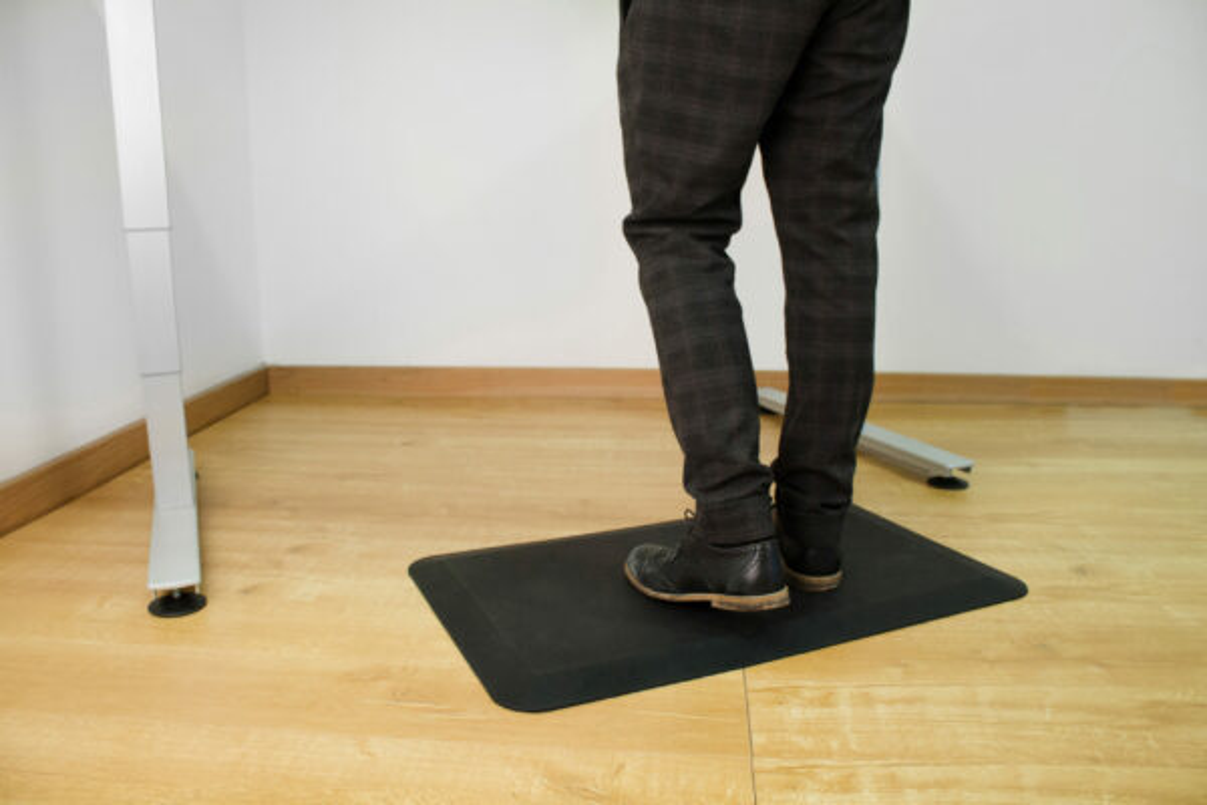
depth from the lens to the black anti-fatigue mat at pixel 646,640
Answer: approximately 213.0 centimeters
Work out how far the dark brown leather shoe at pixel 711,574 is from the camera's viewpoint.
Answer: approximately 218.8 centimeters
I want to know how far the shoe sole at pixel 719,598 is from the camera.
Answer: approximately 218.1 centimeters
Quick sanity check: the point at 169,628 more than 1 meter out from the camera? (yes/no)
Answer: yes
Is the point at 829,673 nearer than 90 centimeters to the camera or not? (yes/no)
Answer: no
